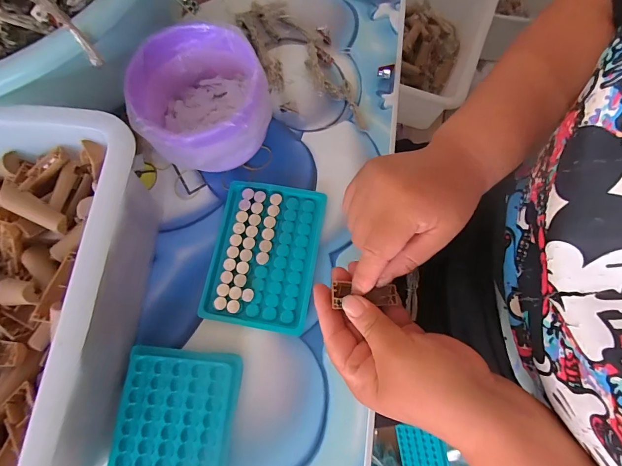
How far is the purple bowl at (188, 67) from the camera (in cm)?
31.9
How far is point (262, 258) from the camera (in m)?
0.319
